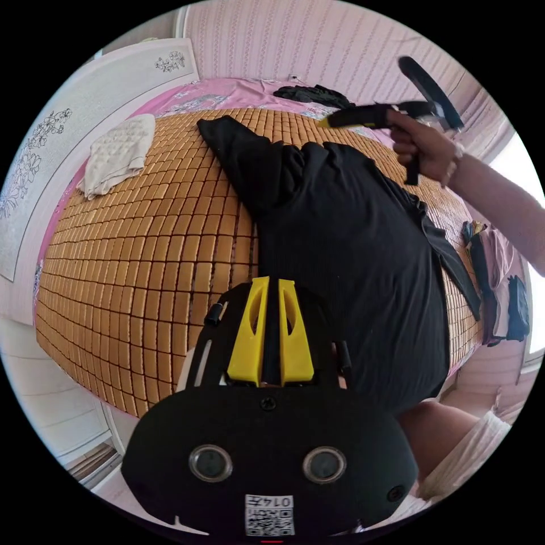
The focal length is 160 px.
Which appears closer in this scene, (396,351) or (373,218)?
(396,351)

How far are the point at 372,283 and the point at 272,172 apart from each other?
30.1cm

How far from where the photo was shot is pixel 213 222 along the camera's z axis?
0.276 metres

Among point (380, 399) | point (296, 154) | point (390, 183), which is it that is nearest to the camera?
point (380, 399)

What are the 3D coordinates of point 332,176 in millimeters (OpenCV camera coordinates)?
(149, -261, 350)

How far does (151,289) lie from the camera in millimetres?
230

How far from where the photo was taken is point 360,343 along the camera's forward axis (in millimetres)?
252

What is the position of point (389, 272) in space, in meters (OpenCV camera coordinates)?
(0.253, -0.013, 0.301)

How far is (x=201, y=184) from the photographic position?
30.0 cm

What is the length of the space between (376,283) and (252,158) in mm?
381

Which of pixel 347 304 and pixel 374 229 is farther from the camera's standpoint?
pixel 374 229

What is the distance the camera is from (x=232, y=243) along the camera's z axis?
26.9 cm

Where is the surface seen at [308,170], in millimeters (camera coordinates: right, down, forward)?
(75, -239, 306)

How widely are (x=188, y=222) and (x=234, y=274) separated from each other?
5.64 inches

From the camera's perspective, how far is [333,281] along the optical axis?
27.0 cm

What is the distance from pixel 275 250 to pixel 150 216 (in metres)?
0.282

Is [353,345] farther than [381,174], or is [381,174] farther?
[381,174]

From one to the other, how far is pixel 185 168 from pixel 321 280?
0.420 m

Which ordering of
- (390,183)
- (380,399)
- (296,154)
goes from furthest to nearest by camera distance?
(390,183)
(296,154)
(380,399)

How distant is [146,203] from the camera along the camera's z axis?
274mm

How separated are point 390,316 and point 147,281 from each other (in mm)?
472

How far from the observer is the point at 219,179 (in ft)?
1.018

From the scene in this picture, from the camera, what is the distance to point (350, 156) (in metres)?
0.390
